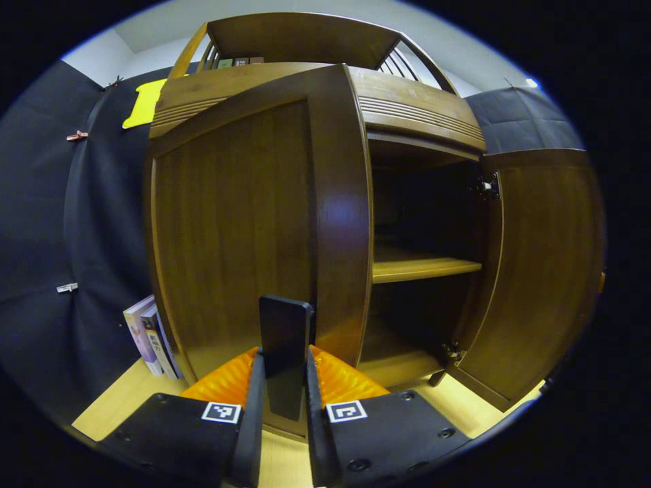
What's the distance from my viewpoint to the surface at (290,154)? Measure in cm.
about 14.7 centimetres

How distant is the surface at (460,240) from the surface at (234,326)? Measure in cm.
about 43.9 centimetres

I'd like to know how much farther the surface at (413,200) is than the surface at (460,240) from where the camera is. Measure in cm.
about 18.1 centimetres

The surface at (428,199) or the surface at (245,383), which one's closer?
the surface at (245,383)

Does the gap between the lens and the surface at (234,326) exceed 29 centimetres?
no

